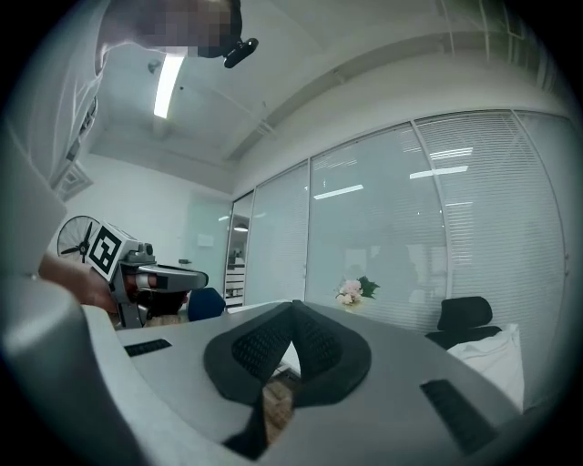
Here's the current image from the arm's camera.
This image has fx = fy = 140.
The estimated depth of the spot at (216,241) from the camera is 234 centimetres.
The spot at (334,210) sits 113 centimetres from the camera.
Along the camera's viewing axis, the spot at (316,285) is 112 centimetres out.
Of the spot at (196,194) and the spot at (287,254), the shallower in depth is the spot at (287,254).
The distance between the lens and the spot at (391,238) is 80 centimetres.
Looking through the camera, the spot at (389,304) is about 72 centimetres away.
